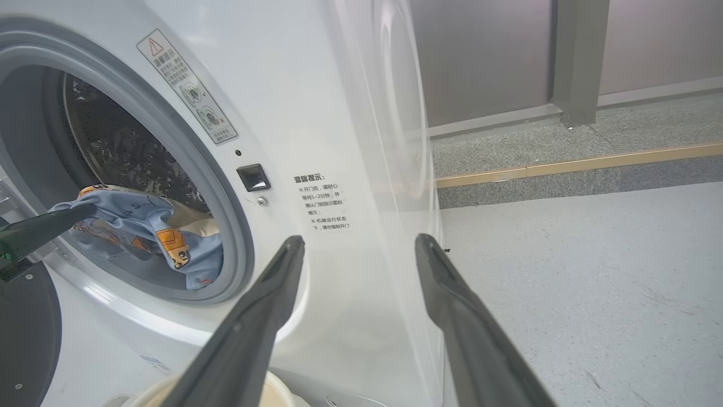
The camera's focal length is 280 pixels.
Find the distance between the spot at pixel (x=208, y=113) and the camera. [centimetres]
20.2cm
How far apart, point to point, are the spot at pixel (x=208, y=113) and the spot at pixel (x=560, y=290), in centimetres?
70.4cm
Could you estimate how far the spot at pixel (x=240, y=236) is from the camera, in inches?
10.7in
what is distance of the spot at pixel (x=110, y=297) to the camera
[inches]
17.0in
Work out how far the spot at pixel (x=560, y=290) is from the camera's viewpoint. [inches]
22.8in
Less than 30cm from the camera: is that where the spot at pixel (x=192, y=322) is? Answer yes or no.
No
